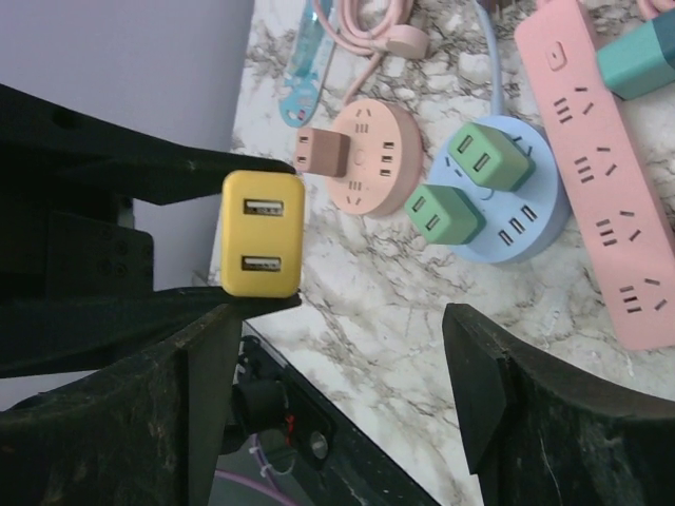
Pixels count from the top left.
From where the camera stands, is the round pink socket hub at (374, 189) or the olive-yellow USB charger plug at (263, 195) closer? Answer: The olive-yellow USB charger plug is nearer the lens.
